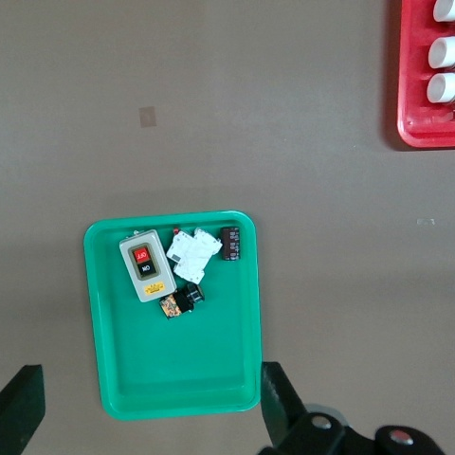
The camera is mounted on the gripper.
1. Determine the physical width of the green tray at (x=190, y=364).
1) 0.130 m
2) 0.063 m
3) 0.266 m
3) 0.266 m
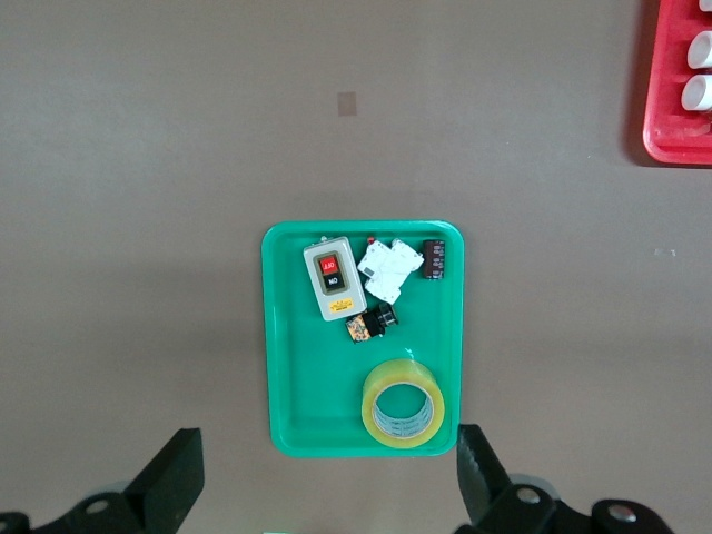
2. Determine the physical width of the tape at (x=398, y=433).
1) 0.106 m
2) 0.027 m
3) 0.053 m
1) 0.106 m
